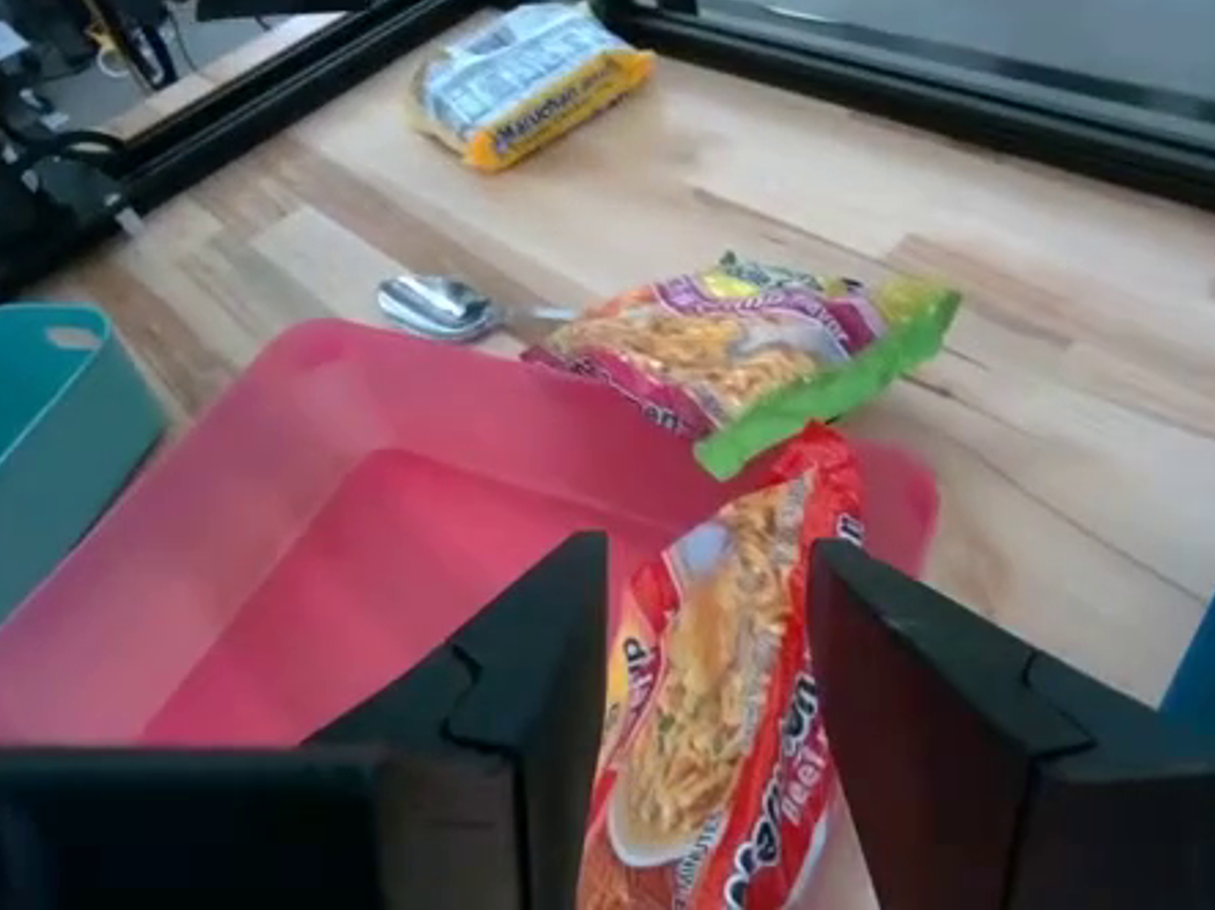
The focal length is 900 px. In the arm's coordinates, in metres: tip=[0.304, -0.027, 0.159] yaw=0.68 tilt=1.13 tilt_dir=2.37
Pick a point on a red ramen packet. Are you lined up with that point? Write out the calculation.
Red ramen packet: at (717, 768)
Spot straight below the gripper: (787, 804)
Gap right in the image ≈ -0.013 m
Gap up in the image ≈ 0.009 m
Image right, in the arm's axes = (cos(yaw), sin(yaw)) = (cos(0.68), sin(0.68)) = (0.778, 0.629)
Image up, in the arm's axes = (-sin(yaw), cos(yaw)) = (-0.629, 0.778)
Move = gap right × image right + gap up × image up = -0.013 × (0.778, 0.629) + 0.009 × (-0.629, 0.778) = (-0.016, -0.001) m
New position = tip + move = (0.304, -0.027) + (-0.016, -0.001) = (0.288, -0.028) m
Distance to move = √((-0.016)² + (-0.001)²) = 0.016 m
Lined up (within 0.02 m)? 0.016 < 0.02, so yes
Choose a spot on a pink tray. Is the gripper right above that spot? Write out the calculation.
Pink tray: at (393, 467)
Spot straight below the gripper: (787, 804)
Gap right in the image ≈ -0.157 m
Gap up in the image ≈ 0.186 m
Image right, in the arm's axes = (cos(yaw), sin(yaw)) = (cos(0.68), sin(0.68)) = (0.778, 0.629)
Image up, in the arm's axes = (-sin(yaw), cos(yaw)) = (-0.629, 0.778)
Move = gap right × image right + gap up × image up = -0.157 × (0.778, 0.629) + 0.186 × (-0.629, 0.778) = (-0.239, 0.046) m
New position = tip + move = (0.304, -0.027) + (-0.239, 0.046) = (0.065, 0.019) m
Distance to move = √((-0.239)² + 0.046²) = 0.243 m
Lined up (within 0.02 m)? 0.243 ≥ 0.02, so no
